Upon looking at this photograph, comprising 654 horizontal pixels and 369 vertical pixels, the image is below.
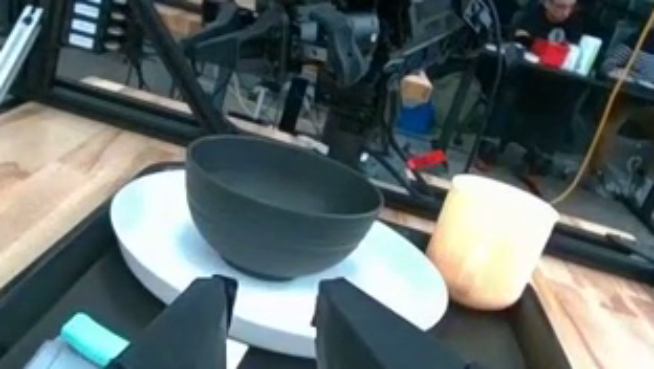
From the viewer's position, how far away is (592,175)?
183.78 inches

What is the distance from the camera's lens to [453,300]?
58.7cm

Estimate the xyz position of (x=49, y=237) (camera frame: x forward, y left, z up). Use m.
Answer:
(0.492, 0.209, -0.040)

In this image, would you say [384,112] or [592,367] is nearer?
[592,367]

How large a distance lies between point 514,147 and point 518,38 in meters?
0.70

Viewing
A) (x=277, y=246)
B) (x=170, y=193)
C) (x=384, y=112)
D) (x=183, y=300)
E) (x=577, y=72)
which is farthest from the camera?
(x=577, y=72)

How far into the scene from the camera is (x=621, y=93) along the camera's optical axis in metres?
4.48

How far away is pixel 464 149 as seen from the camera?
4566mm

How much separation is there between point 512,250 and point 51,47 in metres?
0.55

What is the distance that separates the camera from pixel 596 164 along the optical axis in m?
4.65

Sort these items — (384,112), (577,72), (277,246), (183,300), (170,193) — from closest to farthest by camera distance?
1. (183,300)
2. (277,246)
3. (170,193)
4. (384,112)
5. (577,72)

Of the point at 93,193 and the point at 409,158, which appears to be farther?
the point at 409,158

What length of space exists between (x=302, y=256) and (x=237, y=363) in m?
0.10

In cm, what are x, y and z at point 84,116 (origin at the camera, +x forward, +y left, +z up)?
(78.4, 28.8, 8.1)

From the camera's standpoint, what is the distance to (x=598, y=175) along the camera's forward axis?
4663 mm

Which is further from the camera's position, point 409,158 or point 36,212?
point 409,158

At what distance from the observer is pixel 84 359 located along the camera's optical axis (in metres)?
0.35

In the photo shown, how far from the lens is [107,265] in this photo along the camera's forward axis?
472 millimetres

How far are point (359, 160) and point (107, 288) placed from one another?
372 mm

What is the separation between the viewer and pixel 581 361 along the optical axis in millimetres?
562

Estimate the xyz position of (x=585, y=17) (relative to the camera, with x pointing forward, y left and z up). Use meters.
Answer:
(4.549, -1.571, 1.028)

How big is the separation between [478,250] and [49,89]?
0.53 meters

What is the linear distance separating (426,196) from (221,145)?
31.4 cm
